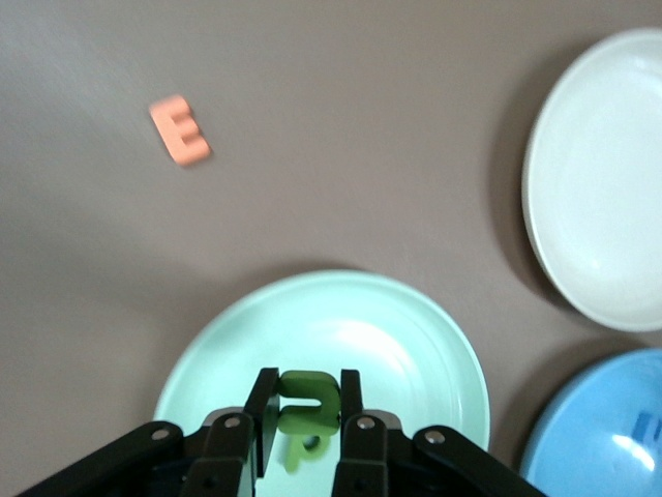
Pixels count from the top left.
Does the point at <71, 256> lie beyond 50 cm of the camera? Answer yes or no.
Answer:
No
